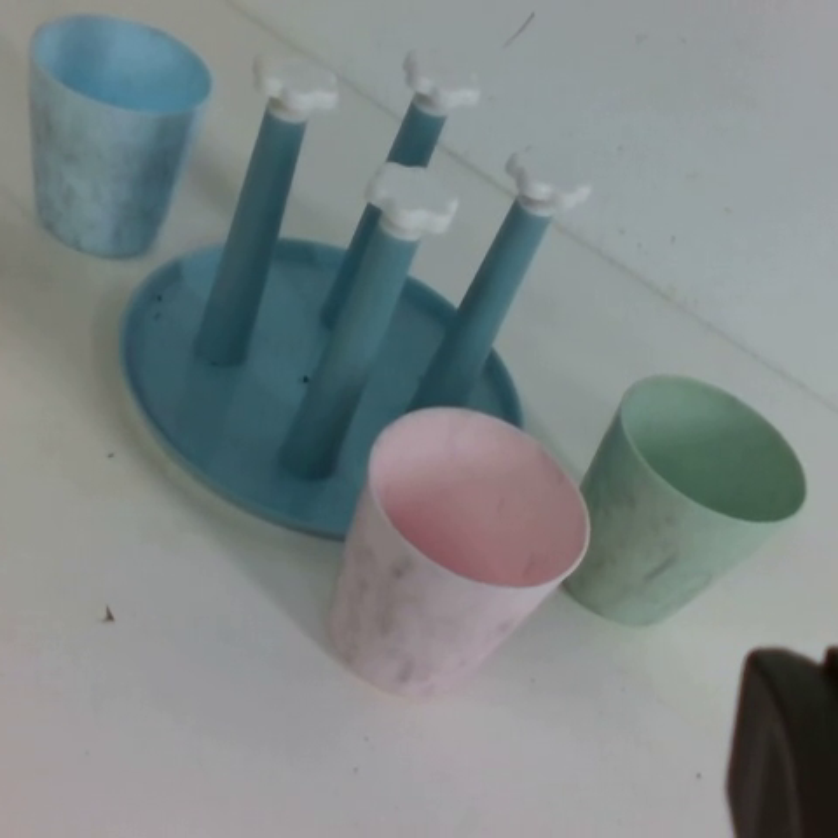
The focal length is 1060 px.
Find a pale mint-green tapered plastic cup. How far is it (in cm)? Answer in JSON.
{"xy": [686, 500], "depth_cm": 38.0}
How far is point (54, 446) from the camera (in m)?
0.41
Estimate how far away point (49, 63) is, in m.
0.46
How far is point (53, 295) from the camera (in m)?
0.47
